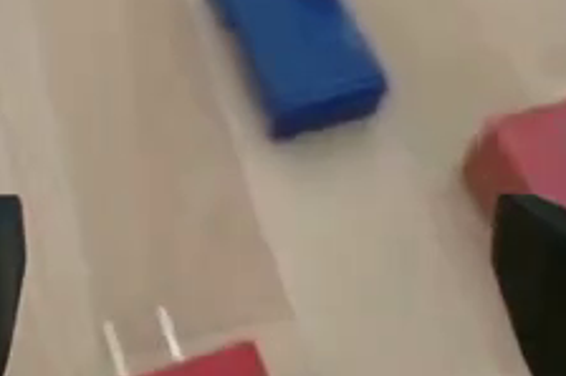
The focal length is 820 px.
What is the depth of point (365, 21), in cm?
25.8
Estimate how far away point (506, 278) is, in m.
0.103
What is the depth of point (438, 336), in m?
0.201
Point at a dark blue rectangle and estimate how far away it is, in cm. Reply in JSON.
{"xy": [317, 79], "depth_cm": 22.3}
